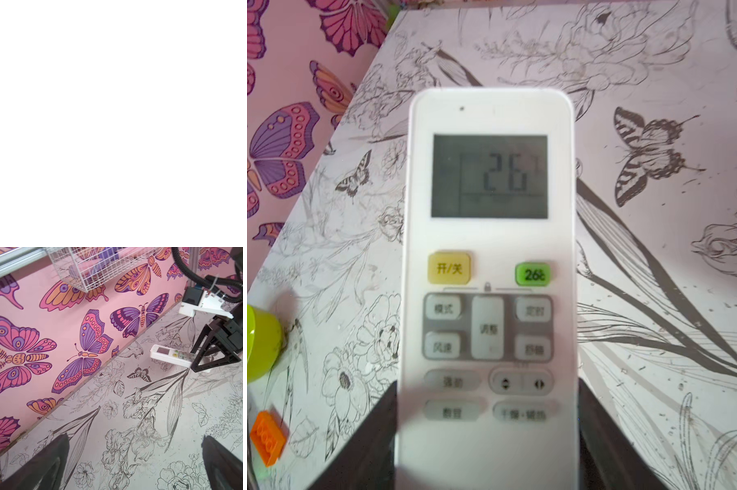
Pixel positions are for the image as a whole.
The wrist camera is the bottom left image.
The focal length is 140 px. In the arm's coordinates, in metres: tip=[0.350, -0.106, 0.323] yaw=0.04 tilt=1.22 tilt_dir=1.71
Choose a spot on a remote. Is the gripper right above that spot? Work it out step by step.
Remote: at (170, 356)
Where the gripper would land: (166, 482)
Error right in the picture ≈ 0.053 m
Error up in the picture ≈ 0.185 m
Picture right, in the arm's axes = (cos(yaw), sin(yaw)) = (cos(0.04), sin(0.04)) = (0.999, 0.040)
Picture up, in the arm's axes = (-sin(yaw), cos(yaw)) = (-0.040, 0.999)
Move = error right · picture right + error up · picture up = 0.053 · (0.999, 0.040) + 0.185 · (-0.040, 0.999) = (0.046, 0.187) m
Target = tip + move = (0.350, -0.106) + (0.046, 0.187) = (0.396, 0.081) m
Length of the move = √(0.046² + 0.187²) = 0.193 m
Lined up (within 0.02 m)? 0.193 ≥ 0.02, so no
